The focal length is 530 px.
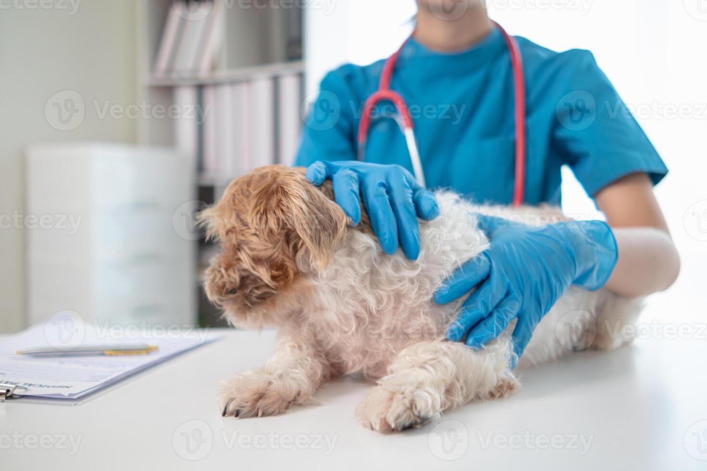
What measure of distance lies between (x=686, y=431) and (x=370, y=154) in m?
1.06

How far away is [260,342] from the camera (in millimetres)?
1241

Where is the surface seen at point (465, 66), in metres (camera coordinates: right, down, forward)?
(0.32, -0.48, 1.51)

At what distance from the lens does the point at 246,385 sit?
31.1 inches

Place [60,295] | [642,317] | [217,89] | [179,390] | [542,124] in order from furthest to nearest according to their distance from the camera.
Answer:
[217,89]
[60,295]
[642,317]
[542,124]
[179,390]

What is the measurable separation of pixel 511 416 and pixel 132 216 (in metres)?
2.50

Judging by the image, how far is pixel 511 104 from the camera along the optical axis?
1487mm

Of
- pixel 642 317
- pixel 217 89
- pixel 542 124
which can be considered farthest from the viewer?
pixel 217 89

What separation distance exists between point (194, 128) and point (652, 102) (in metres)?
2.42

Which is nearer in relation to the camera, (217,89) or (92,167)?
(92,167)

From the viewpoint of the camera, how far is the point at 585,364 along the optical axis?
102 centimetres

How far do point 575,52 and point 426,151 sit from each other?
0.48 metres

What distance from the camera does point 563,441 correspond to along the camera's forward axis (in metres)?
0.67

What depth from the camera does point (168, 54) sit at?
3.14 m

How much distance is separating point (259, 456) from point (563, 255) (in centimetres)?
64

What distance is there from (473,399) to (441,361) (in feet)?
0.32

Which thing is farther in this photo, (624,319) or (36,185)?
(36,185)

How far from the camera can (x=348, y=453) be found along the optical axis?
64 cm

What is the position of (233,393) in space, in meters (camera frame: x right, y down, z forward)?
(-0.18, 0.23, 0.78)

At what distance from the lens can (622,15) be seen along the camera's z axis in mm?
2316

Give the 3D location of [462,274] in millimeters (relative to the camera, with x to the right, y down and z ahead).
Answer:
(179, 63, 869)

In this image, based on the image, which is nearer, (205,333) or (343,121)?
(205,333)

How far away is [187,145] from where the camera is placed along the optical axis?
10.5 ft
